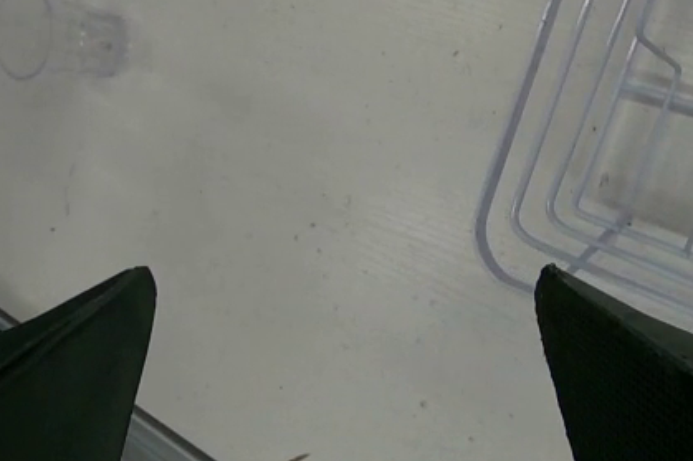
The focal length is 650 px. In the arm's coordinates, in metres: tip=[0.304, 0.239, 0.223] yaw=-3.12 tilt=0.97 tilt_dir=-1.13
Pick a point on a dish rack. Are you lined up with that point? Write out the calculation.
Dish rack: pixel (680, 154)
Where the gripper would land, going straight down: (552, 208)
Offset right in the picture ≈ 0.058 m
Offset up in the picture ≈ 0.027 m
Picture right, in the arm's axes = (cos(yaw), sin(yaw)) = (cos(-3.12), sin(-3.12)) = (-1.000, -0.022)
Picture up, in the arm's axes = (-sin(yaw), cos(yaw)) = (0.022, -1.000)
Move = offset right × picture right + offset up × picture up = 0.058 × (-1.000, -0.022) + 0.027 × (0.022, -1.000) = (-0.057, -0.028) m
Target = tip + move = (0.304, 0.239) + (-0.057, -0.028) = (0.247, 0.211) m
Distance to move = √((-0.057)² + (-0.028)²) = 0.064 m
Lined up (within 0.02 m)? 0.064 ≥ 0.02, so no
